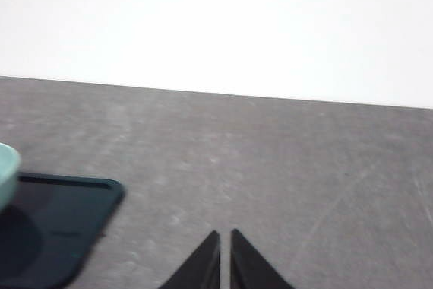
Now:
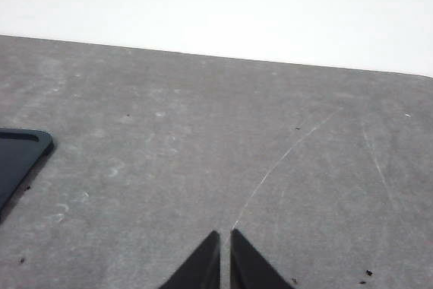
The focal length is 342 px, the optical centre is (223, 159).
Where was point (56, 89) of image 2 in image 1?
[123, 136]
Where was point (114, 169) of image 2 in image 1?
[175, 218]
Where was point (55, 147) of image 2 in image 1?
[124, 195]
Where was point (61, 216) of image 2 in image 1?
[132, 264]
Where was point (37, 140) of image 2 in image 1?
[109, 188]
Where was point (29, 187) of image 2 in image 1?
[104, 235]
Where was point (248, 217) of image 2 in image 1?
[299, 269]
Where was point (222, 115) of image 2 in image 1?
[271, 160]
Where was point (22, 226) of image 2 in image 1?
[100, 272]
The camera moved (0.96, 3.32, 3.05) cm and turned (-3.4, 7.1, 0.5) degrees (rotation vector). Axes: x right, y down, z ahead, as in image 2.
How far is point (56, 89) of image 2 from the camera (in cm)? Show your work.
In image 1: (123, 136)
Lens distortion: small
Without the rotation = (123, 136) rotated by (3.4, -7.1, -0.5) degrees = (74, 115)
Shift in y = 115 - 89 = 26 px
Pixels from centre = 115 - 159 = -44 px
Depth = (focal length * move down - pixels from centre * move ahead) / shift = (342 * 3.32 - (-44) * 3.05) / 26 = (1135.44 - (-134.2)) / 26 = 1269.64 / 26 = 48.8 cm
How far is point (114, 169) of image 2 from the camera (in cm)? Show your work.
In image 1: (175, 218)
Lens distortion: small
Without the rotation = (175, 218) rotated by (3.4, -7.1, -0.5) degrees = (132, 199)
Shift in y = 199 - 169 = 30 px
Pixels from centre = 199 - 159 = 40 px
Depth = (focal length * move down - pixels from centre * move ahead) / shift = (342 * 3.32 - 40 * 3.05) / 30 = (1135.44 - 122) / 30 = 1013.44 / 30 = 33.8 cm
